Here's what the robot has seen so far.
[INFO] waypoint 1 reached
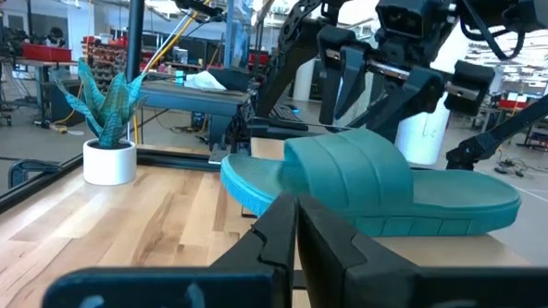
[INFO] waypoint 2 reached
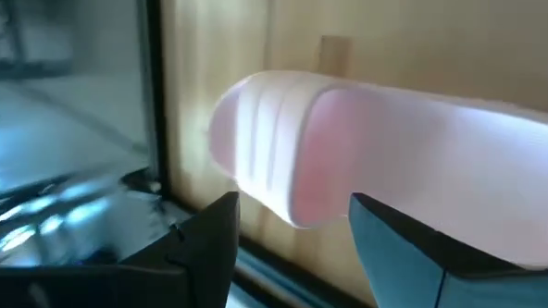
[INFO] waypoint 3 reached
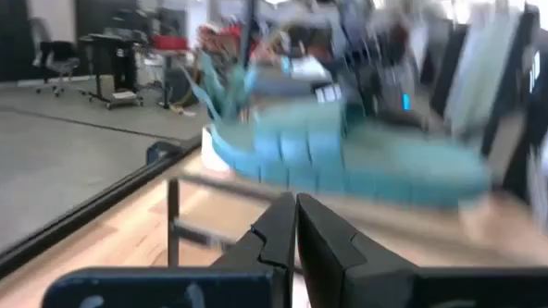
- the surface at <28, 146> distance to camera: 2.915m.
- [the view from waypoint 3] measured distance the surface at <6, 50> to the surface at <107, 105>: 1.250m.
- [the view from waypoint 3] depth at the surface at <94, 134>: 3.416m.
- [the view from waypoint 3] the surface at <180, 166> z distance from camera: 0.649m.
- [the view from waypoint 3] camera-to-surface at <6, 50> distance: 3.552m.
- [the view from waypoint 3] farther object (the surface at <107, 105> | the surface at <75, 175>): The surface at <107, 105>.
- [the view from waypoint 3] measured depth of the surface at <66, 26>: 3.615m.
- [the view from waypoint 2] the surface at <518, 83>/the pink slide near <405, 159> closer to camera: The surface at <518, 83>.
